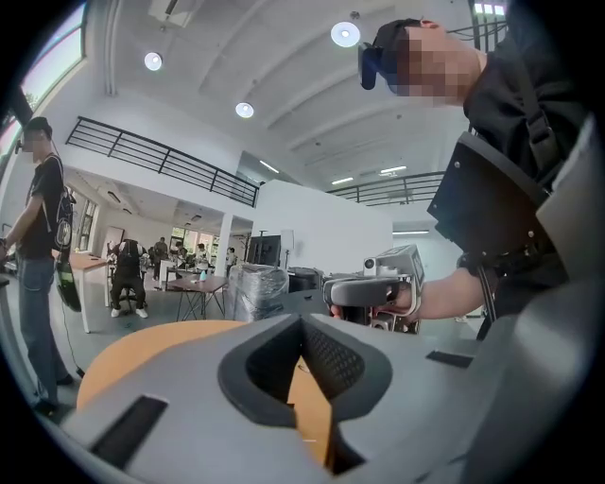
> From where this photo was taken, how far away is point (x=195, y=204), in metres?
It's roughly 4.10 m from the lens.
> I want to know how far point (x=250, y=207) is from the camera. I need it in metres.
The camera is 5.69 m from point (x=250, y=207).
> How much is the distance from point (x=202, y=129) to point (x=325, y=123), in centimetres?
The distance is about 510 cm.
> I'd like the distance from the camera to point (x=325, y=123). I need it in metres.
I'd say 5.27 m.
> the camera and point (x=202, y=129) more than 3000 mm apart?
yes
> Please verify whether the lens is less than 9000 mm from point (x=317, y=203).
yes
